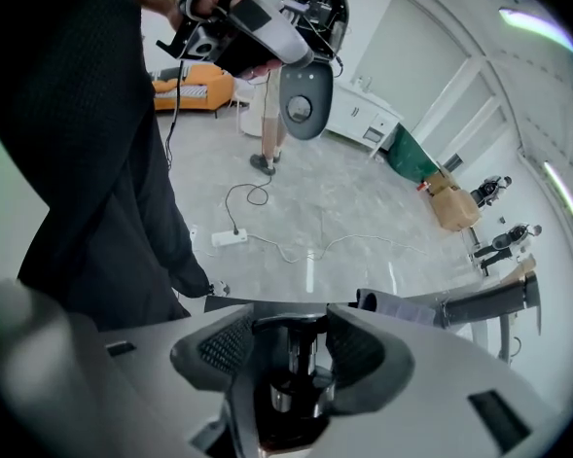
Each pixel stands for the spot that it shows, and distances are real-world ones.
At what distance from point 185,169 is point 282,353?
142.1 centimetres

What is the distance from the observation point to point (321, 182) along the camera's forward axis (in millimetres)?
1400

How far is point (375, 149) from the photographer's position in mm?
1954

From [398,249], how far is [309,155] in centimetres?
140.2

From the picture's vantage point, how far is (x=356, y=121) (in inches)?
64.17

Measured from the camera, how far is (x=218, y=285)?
75.0 cm

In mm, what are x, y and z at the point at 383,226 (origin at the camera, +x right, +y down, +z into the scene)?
(1007, -32, 1349)

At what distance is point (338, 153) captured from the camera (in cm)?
177.2

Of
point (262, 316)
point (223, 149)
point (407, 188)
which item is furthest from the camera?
point (407, 188)

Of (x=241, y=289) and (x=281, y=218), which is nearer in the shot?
(x=241, y=289)

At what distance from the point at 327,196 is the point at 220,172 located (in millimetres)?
969

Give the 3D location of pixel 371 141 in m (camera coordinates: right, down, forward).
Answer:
(1.282, -1.351, 1.860)

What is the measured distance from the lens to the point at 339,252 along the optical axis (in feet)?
3.519

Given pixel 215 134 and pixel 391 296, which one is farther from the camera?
pixel 215 134

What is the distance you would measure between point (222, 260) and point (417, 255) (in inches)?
75.35

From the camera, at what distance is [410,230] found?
1440 mm

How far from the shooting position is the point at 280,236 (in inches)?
39.94

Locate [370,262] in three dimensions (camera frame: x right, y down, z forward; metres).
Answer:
(0.693, 0.275, 1.098)

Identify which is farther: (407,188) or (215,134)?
(407,188)

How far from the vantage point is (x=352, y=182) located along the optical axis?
5.059 feet

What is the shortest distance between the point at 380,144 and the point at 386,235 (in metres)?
1.592

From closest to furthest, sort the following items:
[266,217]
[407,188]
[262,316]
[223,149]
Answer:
[262,316] < [266,217] < [223,149] < [407,188]

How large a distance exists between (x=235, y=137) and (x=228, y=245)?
4.001 feet
